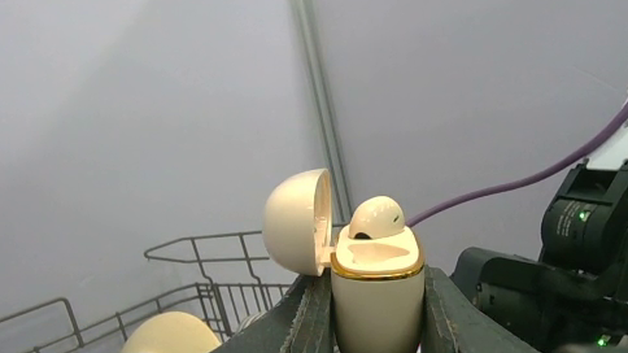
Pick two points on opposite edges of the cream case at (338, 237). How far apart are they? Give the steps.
Real size ≈ 5.1 cm
Edge pixels: (294, 175), (417, 346)
Size in the image = √((417 - 294)² + (346 - 175)²) = 211 px
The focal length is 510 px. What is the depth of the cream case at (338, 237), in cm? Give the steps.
Depth = focal length · real size / size in the image = 510 · 5.1 / 211 = 12.3 cm
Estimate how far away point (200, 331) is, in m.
0.403
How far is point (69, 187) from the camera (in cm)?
68.4
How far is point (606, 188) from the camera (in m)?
0.337
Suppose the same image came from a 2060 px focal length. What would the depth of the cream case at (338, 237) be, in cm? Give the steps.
Depth = focal length · real size / size in the image = 2060 · 5.1 / 211 = 49.8 cm
